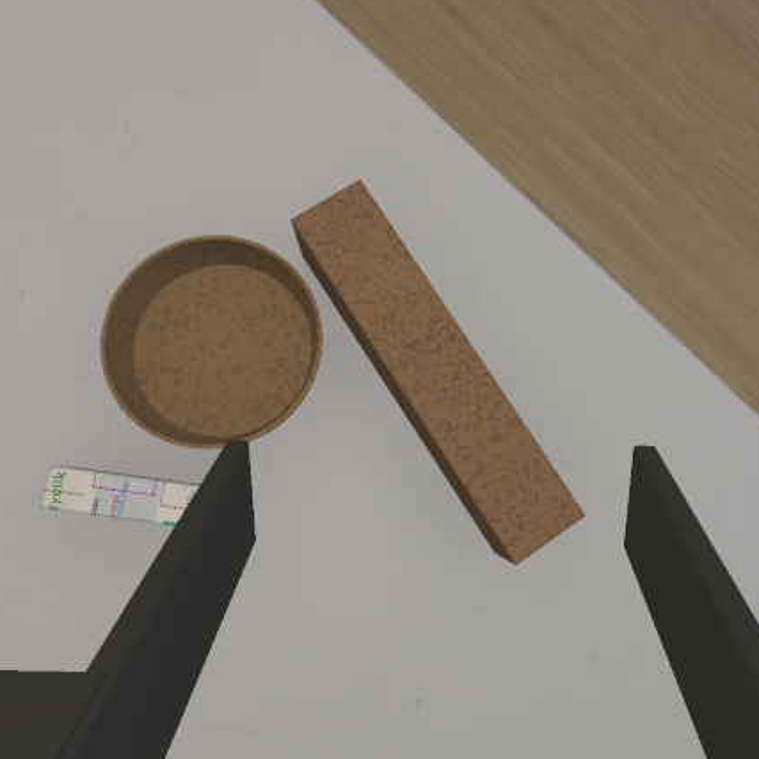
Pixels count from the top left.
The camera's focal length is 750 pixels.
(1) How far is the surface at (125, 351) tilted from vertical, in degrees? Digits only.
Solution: 16
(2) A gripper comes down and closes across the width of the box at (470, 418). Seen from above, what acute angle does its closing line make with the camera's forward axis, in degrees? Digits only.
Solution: 57
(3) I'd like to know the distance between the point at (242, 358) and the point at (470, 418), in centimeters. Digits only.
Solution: 10.8
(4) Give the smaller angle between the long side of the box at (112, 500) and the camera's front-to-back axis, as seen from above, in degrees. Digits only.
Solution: 84
